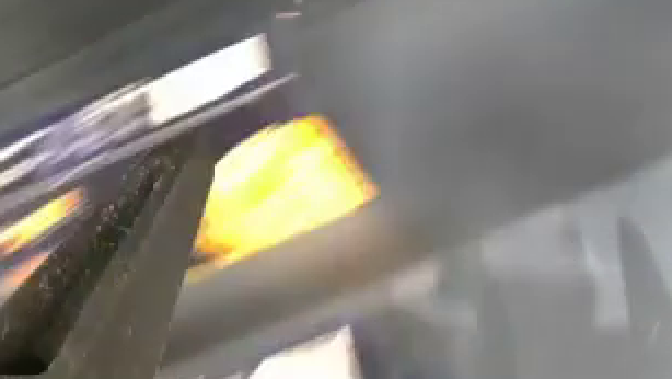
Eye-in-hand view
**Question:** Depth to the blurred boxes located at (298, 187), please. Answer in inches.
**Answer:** approx. 12.5 in

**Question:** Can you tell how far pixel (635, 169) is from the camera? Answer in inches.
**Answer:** approx. 12.1 in

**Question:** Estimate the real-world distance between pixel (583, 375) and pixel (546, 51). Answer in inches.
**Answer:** approx. 6.3 in

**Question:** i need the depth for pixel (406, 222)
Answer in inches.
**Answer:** approx. 13.2 in

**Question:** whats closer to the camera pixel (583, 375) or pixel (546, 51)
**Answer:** pixel (583, 375)

